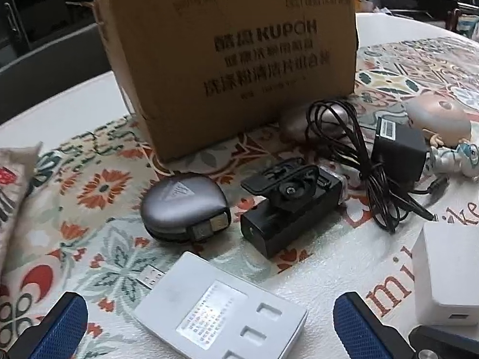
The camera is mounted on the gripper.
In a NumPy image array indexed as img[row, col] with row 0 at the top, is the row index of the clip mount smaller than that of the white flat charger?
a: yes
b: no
a
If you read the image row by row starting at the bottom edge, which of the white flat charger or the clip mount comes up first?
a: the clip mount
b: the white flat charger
b
